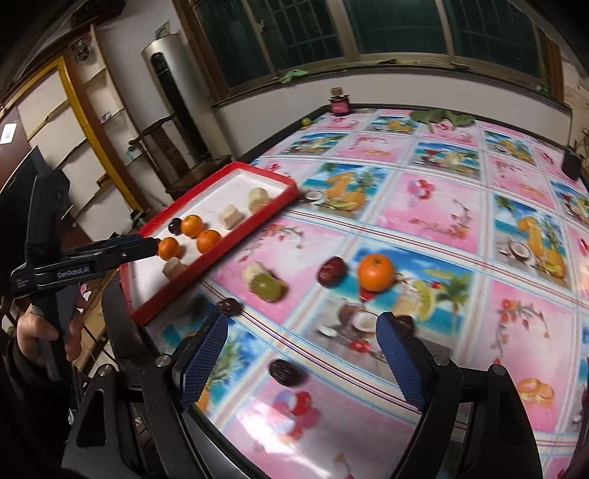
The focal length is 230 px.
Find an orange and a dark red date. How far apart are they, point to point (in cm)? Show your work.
Orange: pixel (376, 273), depth ≈ 18.3 cm
Dark red date: pixel (330, 272), depth ≈ 20.8 cm
Difference across the image ≈ 3.6 cm
Depth difference = 20.8 − 18.3 = 2.5 cm
Distance = √(difference across the image² + depth difference²) = √(3.6² + 2.5²) = 4.4 cm
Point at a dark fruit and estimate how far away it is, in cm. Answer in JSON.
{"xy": [285, 372], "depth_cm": 15.6}
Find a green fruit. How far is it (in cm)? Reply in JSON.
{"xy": [267, 287], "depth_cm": 20.9}
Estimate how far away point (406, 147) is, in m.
0.358
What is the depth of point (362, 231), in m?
0.252
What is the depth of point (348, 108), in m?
0.565
